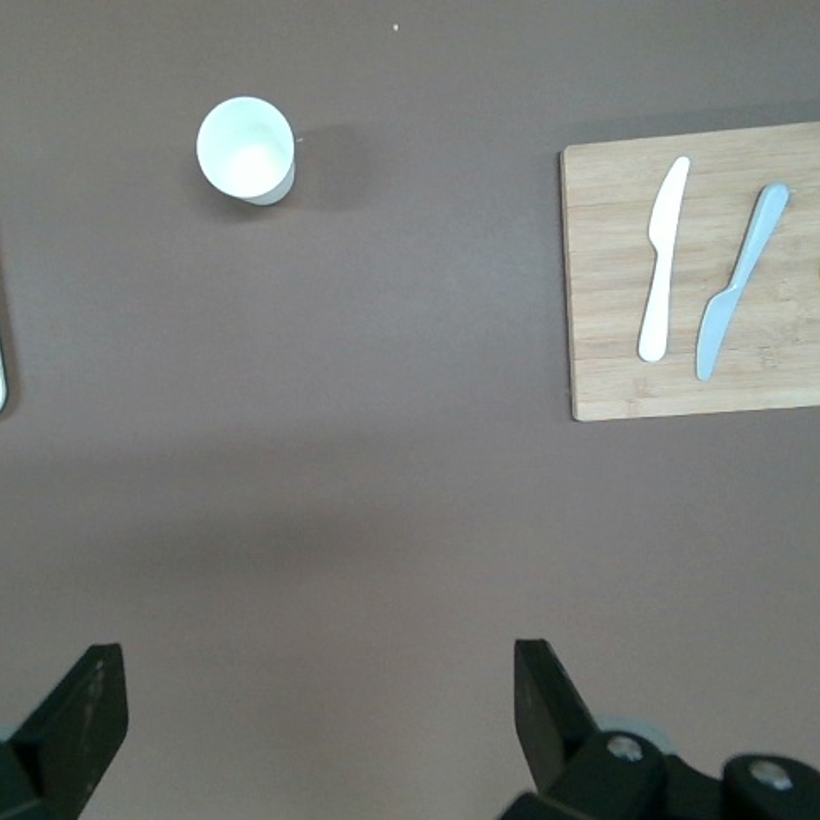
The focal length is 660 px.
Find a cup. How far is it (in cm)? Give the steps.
Pixel: (246, 137)
Endpoints: (245, 96), (245, 200)
Size in pixels = 200 − 96 = 104 px
Actual size ≈ 8.9 cm
Depth = focal length × actual size / size in pixels = 660 × 8.9 / 104 = 56.5 cm
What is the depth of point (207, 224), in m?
0.604
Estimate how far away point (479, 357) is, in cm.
60.0
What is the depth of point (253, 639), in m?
0.643
